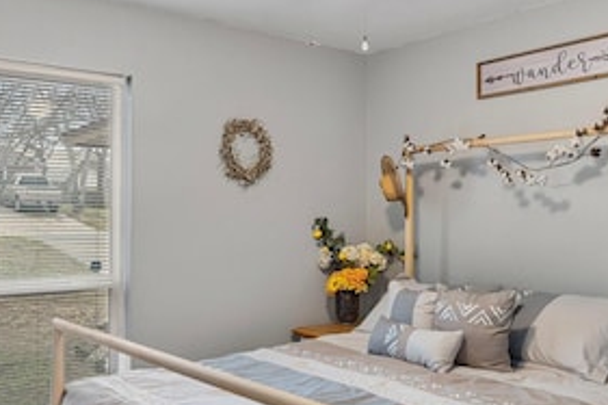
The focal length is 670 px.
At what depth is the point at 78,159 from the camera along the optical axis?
3.32m

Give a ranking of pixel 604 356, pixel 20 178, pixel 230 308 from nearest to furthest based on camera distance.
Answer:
pixel 604 356 → pixel 20 178 → pixel 230 308

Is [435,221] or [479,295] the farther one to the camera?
[435,221]

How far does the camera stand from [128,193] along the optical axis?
342cm

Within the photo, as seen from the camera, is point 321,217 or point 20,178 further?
point 321,217

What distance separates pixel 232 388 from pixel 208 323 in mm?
2048

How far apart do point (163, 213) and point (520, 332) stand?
1.86 meters

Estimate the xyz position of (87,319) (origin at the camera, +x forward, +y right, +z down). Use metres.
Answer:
(3.37, -1.11, 0.60)

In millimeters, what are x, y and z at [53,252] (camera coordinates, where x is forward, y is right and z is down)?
(3239, -1233, 247)

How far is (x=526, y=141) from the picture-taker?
3.37m

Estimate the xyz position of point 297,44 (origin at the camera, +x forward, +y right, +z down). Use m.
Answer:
(4.14, -0.05, -0.96)

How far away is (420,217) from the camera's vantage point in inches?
161

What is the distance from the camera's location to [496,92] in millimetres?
3700

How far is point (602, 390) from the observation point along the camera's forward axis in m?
2.40

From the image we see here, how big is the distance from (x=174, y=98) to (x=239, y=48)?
0.54m

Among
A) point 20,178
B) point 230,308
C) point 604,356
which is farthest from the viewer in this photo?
point 230,308

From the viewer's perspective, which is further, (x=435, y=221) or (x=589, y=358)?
(x=435, y=221)

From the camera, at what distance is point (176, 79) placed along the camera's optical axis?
361cm

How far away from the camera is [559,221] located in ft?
11.2

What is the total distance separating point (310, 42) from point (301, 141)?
24.2 inches

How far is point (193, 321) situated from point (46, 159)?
3.75 ft

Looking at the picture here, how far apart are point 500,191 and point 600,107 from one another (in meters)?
0.65

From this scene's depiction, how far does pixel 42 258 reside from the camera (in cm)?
321
